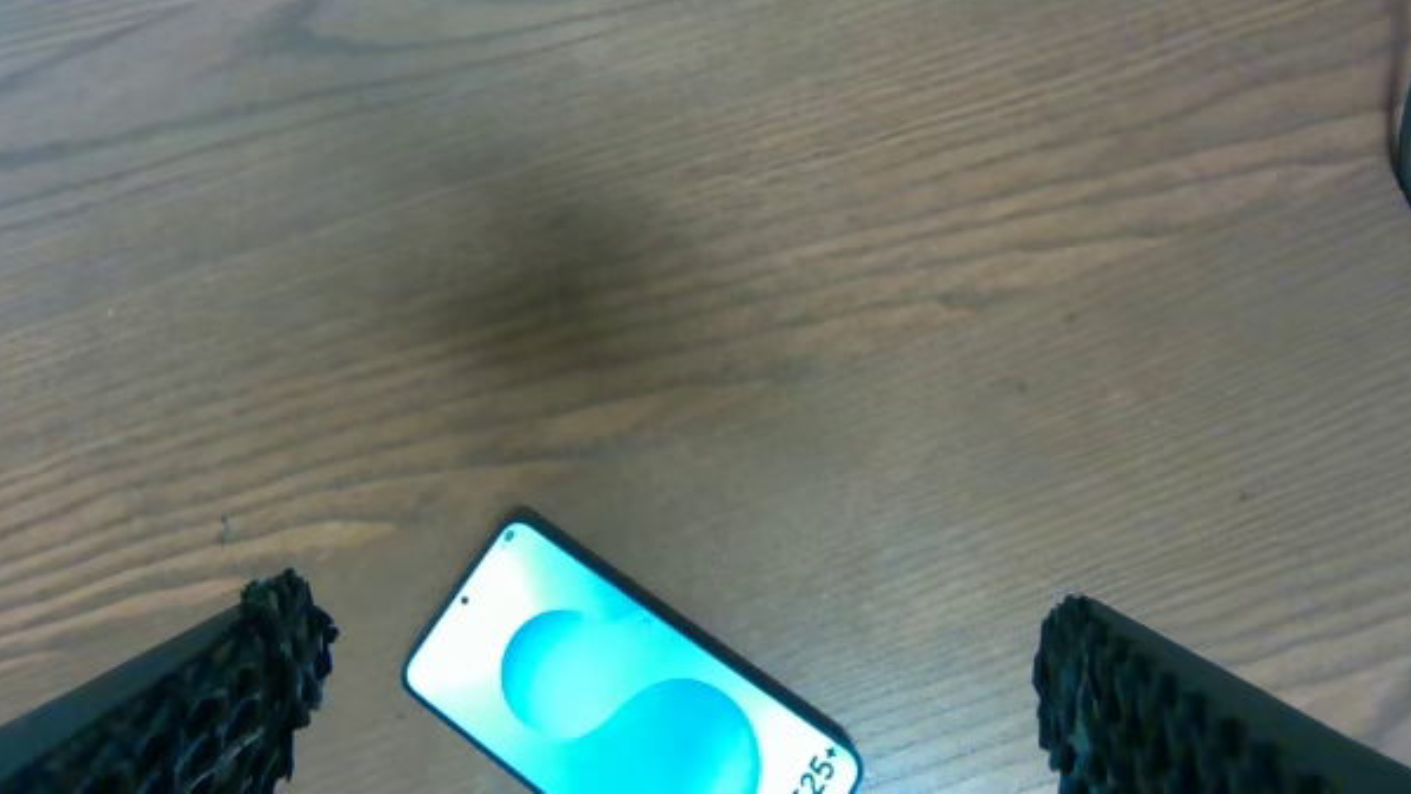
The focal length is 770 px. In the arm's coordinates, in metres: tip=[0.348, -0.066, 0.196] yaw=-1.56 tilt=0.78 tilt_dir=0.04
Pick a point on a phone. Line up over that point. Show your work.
Phone: pixel (604, 698)
Where the gripper would land: (690, 632)
Gap right in the picture ≈ -0.031 m
Gap up in the picture ≈ -0.023 m
Picture right, in the arm's axes = (cos(yaw), sin(yaw)) = (cos(-1.56), sin(-1.56)) = (0.011, -1.000)
Picture up, in the arm's axes = (-sin(yaw), cos(yaw)) = (1.000, 0.011)
Move = gap right × picture right + gap up × picture up = -0.031 × (0.011, -1.000) + (-0.023) × (1.000, 0.011) = (-0.023, 0.031) m
New position = tip + move = (0.348, -0.066) + (-0.023, 0.031) = (0.325, -0.035) m
Distance to move = √((-0.023)² + 0.031²) = 0.039 m
Already lined up (within 0.02 m)? 0.039 ≥ 0.02, so no
